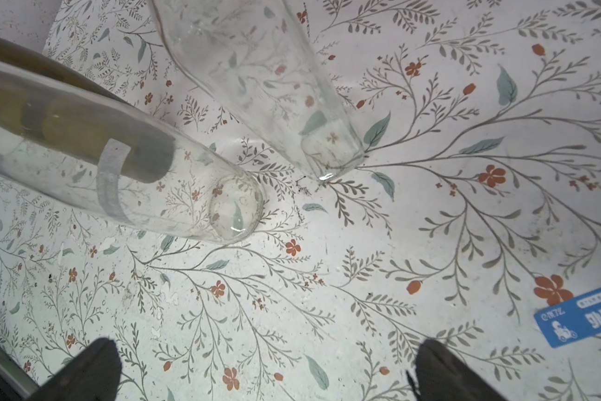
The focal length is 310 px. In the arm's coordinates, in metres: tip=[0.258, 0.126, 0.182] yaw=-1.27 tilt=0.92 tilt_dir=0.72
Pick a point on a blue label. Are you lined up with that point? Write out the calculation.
Blue label: at (578, 325)
Where the gripper would land if it went straight down: (376, 325)
Offset right in the picture ~ 0.119 m
Offset up in the picture ~ 0.004 m
Picture right, in the arm's axes = (cos(yaw), sin(yaw)) = (cos(-1.27), sin(-1.27)) = (0.296, -0.955)
Picture up, in the arm's axes = (-sin(yaw), cos(yaw)) = (0.955, 0.296)
Move = offset right * picture right + offset up * picture up = 0.119 * (0.296, -0.955) + 0.004 * (0.955, 0.296) = (0.039, -0.112) m
New position = tip + move = (0.258, 0.126) + (0.039, -0.112) = (0.297, 0.014) m
Distance to move = sqrt(0.039**2 + (-0.112)**2) = 0.119 m
Lined up (within 0.02 m)? 0.119 >= 0.02, so no
